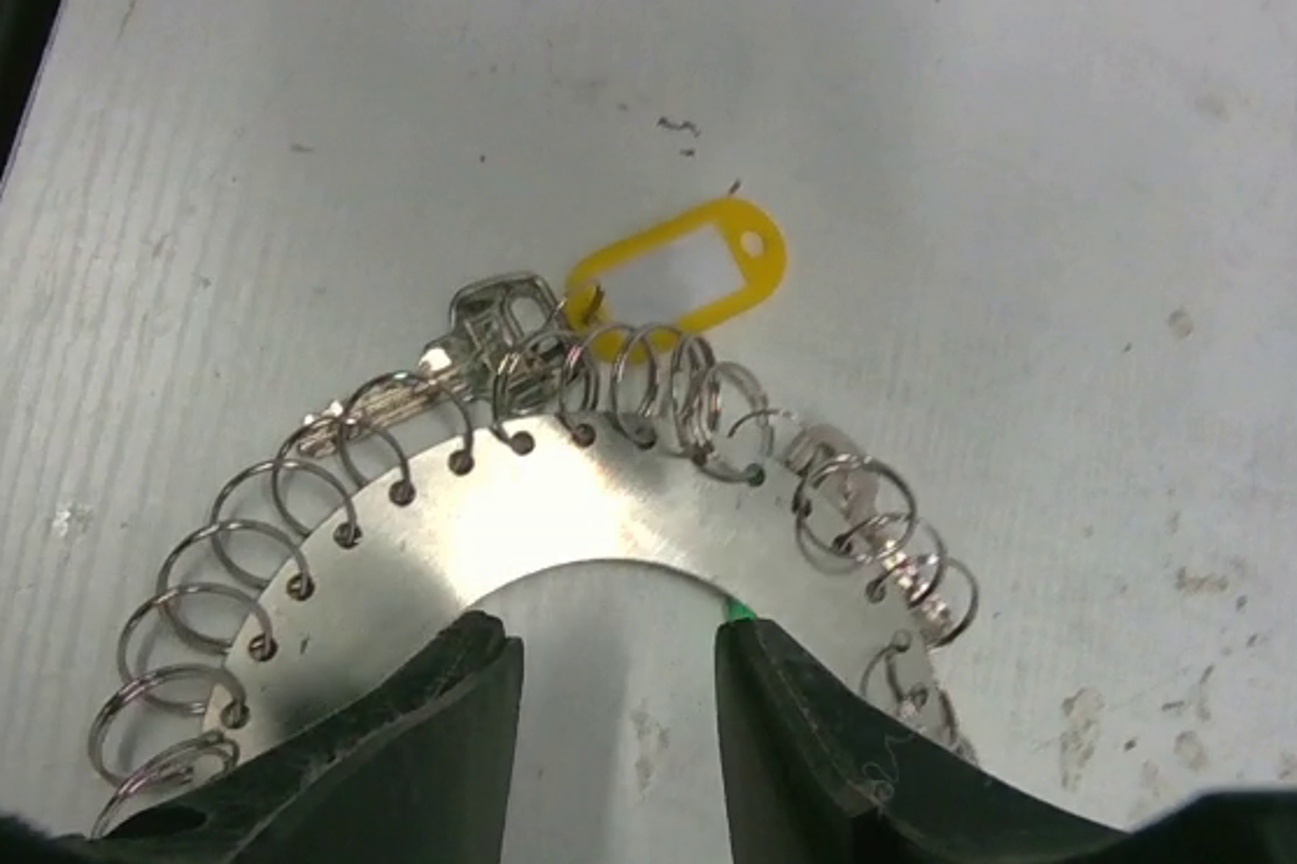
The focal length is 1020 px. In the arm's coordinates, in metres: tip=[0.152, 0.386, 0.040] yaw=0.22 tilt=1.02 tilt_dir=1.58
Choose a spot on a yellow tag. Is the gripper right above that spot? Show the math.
Yellow tag: pixel (681, 275)
Spot straight below the gripper: (554, 639)
Gap right in the picture ≈ 0.025 m
Gap up in the picture ≈ 0.070 m
Picture right, in the arm's axes = (cos(yaw), sin(yaw)) = (cos(0.22), sin(0.22)) = (0.976, 0.218)
Picture up, in the arm's axes = (-sin(yaw), cos(yaw)) = (-0.218, 0.976)
Move = gap right × picture right + gap up × picture up = 0.025 × (0.976, 0.218) + 0.070 × (-0.218, 0.976) = (0.009, 0.074) m
Goal = tip + move = (0.152, 0.386) + (0.009, 0.074) = (0.161, 0.460) m
Length of the move = √(0.009² + 0.074²) = 0.075 m
Lined up (within 0.02 m)? 0.075 ≥ 0.02, so no
